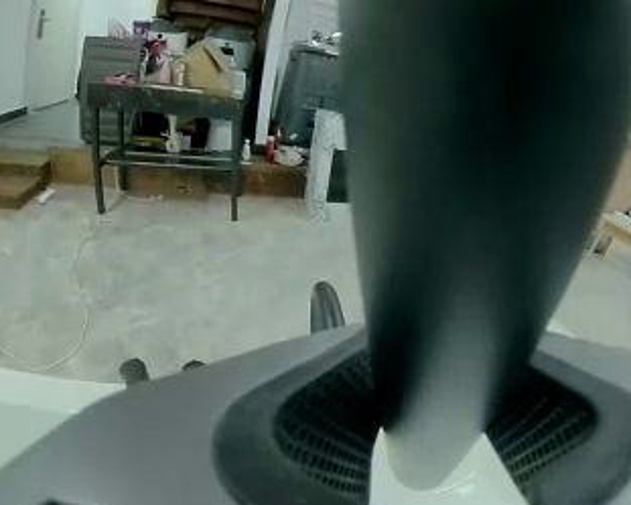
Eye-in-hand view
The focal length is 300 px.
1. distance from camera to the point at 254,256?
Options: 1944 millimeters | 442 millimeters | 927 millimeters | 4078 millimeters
1944 millimeters
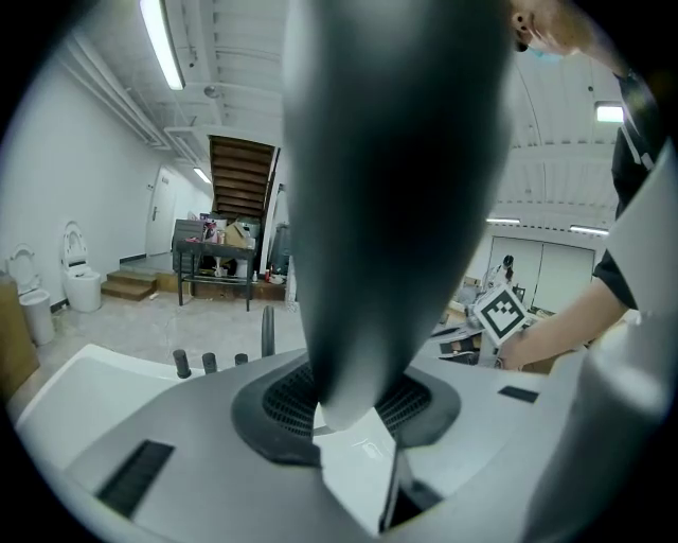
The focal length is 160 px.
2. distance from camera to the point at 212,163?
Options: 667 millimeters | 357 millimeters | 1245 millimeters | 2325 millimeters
2325 millimeters
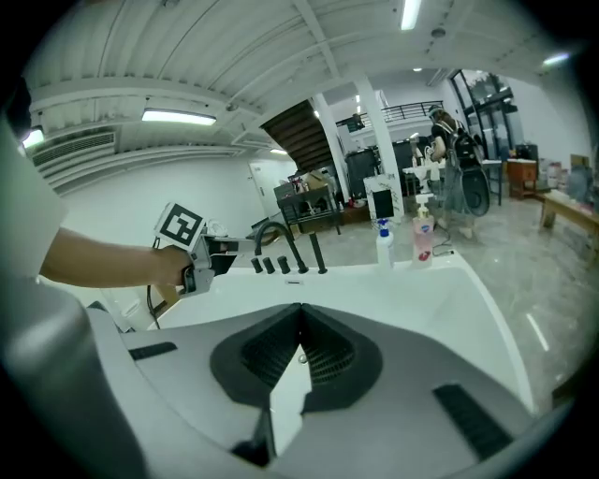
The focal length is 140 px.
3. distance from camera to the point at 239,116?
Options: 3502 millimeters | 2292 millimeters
2292 millimeters
